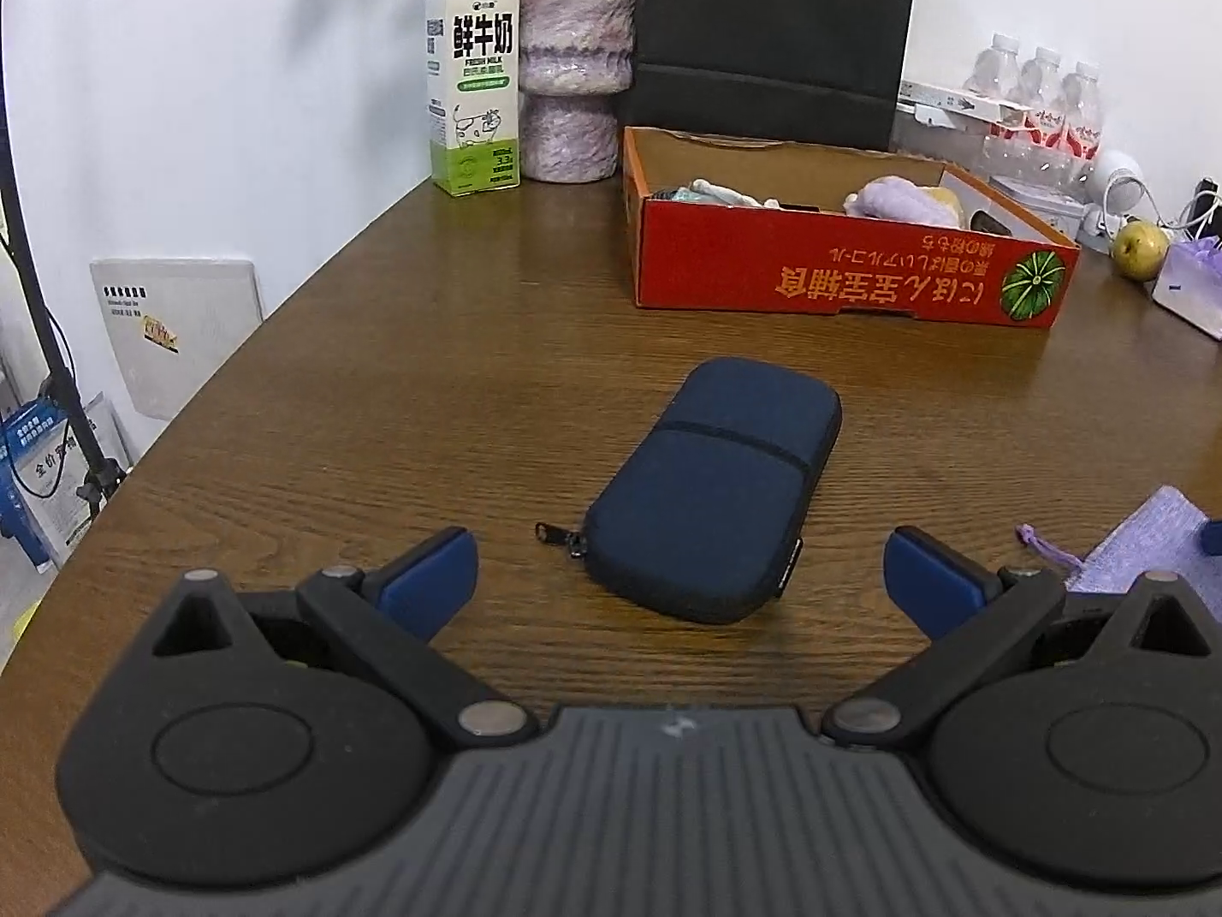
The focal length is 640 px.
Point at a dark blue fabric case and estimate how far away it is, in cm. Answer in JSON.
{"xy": [691, 532], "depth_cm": 20.8}
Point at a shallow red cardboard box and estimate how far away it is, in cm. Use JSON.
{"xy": [696, 258], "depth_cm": 37.7}
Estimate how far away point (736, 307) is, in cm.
40.0
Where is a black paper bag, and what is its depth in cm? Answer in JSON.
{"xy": [772, 18], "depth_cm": 52.8}
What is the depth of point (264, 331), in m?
0.34
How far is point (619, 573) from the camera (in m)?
0.20
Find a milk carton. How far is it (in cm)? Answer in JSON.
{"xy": [472, 6], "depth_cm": 47.7}
